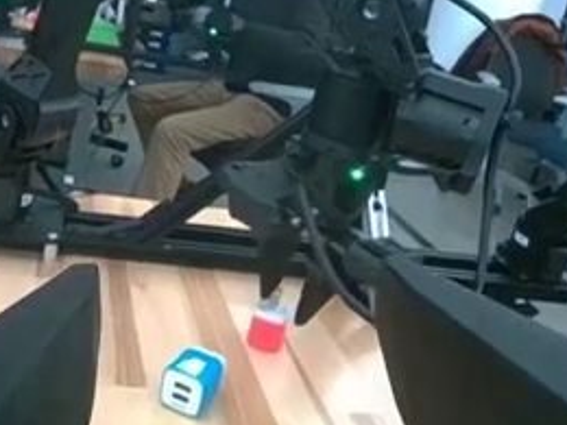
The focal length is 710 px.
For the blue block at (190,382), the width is 3.9 centimetres.
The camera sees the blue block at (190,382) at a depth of 48.6 centimetres.
